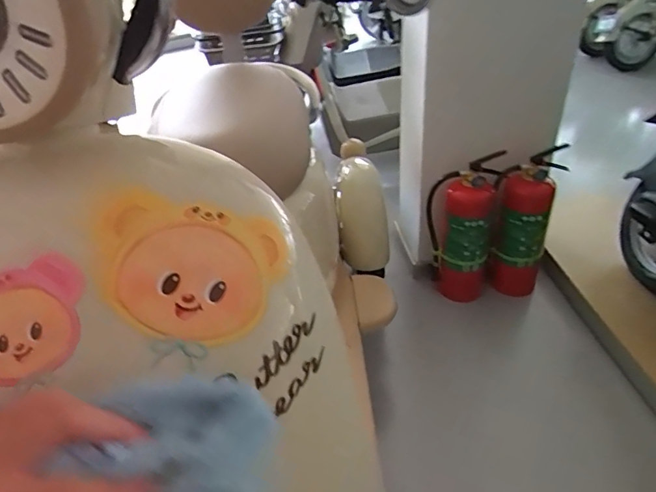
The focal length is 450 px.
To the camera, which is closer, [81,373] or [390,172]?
[81,373]

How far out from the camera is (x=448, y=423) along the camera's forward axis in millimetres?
1185

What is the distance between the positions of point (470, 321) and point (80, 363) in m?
1.224

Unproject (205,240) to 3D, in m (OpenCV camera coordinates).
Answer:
(-0.080, -0.004, 0.297)

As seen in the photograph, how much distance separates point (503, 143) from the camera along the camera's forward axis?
1.319 meters

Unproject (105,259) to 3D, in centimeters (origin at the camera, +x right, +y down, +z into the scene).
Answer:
(-13.6, 0.8, 27.7)

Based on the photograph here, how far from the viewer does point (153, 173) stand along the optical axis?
329 mm

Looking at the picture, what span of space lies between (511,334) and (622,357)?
0.889ft

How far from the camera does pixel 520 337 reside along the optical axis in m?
1.298

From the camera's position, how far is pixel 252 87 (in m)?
1.137

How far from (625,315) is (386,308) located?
816mm

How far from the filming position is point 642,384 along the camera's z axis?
1.148 meters

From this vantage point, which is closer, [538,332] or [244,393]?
[244,393]

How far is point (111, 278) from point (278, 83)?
2.954 feet

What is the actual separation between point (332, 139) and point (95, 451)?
1.678 m

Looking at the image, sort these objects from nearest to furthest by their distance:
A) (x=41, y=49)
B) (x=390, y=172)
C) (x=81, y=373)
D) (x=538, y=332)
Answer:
(x=41, y=49), (x=81, y=373), (x=538, y=332), (x=390, y=172)

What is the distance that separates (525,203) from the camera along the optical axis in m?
1.164

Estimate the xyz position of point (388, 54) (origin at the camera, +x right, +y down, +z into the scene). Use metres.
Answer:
(0.274, -0.864, 2.049)

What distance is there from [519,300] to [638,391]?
0.353 m

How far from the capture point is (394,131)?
1660mm

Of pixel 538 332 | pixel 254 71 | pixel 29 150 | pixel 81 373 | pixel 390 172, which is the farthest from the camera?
pixel 390 172

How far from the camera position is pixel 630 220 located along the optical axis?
118.1 centimetres

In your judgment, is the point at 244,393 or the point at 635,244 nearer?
the point at 244,393
